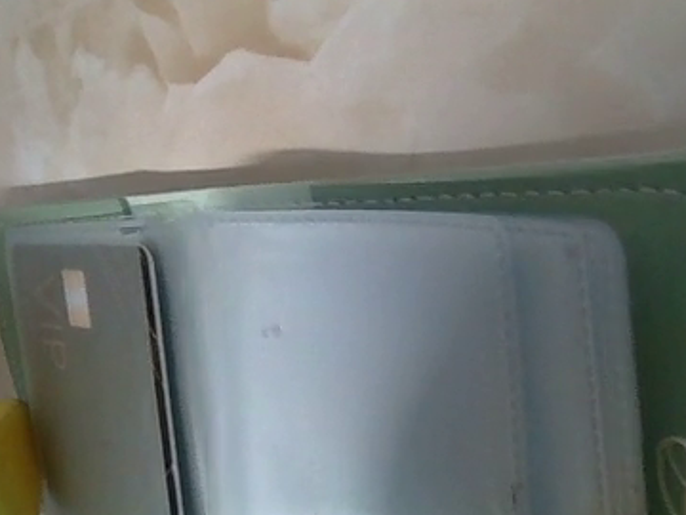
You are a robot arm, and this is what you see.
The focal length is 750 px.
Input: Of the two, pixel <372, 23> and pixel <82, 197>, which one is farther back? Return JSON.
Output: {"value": "pixel <82, 197>"}
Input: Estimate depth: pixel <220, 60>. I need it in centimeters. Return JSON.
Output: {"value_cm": 12.7}
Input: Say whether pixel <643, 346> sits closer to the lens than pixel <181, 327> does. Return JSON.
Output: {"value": true}
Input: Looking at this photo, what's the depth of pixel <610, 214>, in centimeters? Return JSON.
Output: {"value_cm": 8.5}
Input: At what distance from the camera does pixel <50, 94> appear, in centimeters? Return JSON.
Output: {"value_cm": 16.1}
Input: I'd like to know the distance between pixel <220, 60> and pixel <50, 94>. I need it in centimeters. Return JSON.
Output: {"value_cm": 5.3}
